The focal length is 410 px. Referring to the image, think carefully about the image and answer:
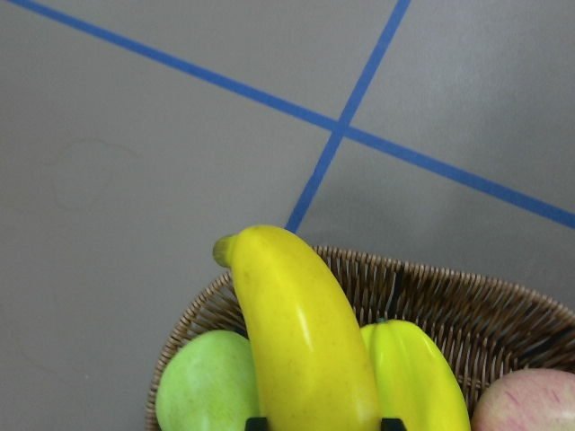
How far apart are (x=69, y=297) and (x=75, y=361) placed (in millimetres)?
54

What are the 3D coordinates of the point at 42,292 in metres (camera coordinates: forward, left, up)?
(0.364, 0.216, -0.069)

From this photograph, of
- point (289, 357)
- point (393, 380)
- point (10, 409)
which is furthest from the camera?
point (10, 409)

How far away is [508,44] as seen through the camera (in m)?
0.325

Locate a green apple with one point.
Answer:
(203,386)

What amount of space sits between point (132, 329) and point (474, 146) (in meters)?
0.309

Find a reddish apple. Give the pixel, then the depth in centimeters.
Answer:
(530,404), 21.3 centimeters

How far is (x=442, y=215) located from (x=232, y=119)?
190mm

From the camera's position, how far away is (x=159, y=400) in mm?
246

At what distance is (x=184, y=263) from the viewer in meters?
0.344

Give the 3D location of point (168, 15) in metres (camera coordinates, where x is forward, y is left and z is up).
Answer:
(0.393, 0.113, 0.189)

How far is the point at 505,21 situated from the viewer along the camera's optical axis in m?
0.328

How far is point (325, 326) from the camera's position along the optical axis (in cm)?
14.7

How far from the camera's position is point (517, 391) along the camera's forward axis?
0.725ft

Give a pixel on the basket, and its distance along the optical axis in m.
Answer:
(467, 295), 0.266 m

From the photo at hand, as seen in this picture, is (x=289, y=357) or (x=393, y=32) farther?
(x=393, y=32)

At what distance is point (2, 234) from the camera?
38.3 centimetres

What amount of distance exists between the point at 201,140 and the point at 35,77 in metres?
0.196

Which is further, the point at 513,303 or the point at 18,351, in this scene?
the point at 18,351

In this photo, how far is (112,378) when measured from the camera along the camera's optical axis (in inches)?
13.27
